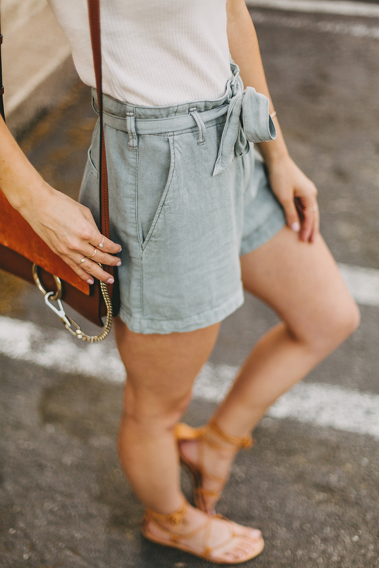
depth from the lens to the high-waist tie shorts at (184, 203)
930 mm
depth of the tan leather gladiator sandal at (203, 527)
1320 mm
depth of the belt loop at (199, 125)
908 mm
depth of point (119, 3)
847 mm
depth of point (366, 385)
1656 mm
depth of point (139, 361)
1062 mm
